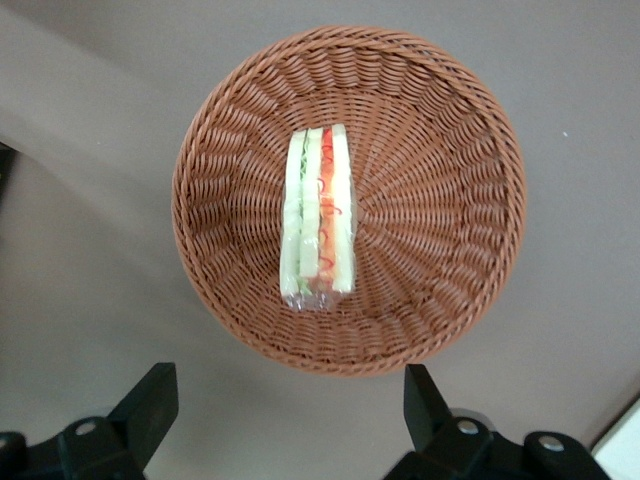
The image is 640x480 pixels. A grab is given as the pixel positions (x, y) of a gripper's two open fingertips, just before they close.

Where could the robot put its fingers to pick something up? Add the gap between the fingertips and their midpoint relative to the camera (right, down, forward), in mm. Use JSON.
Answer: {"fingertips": [[260, 256], [375, 236]], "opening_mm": 85, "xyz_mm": [-4, 1, 281]}

